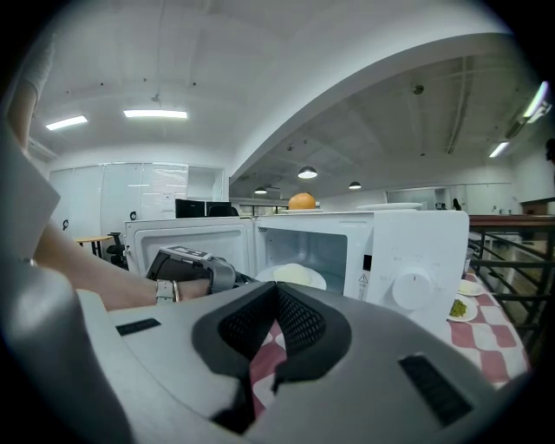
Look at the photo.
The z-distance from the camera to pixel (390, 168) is 3.60 m.
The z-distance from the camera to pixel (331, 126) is 2.56 m.
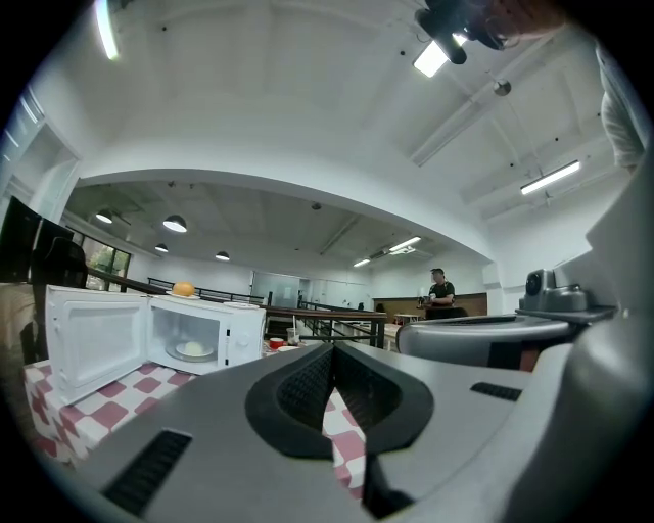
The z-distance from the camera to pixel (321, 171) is 1.53 m.
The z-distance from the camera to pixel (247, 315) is 0.44 m.
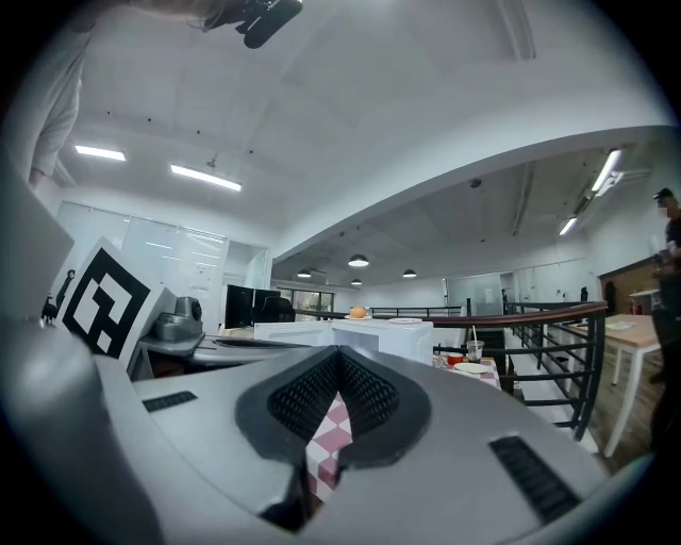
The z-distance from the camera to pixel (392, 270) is 5.84 m.
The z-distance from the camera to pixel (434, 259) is 4.98 m.
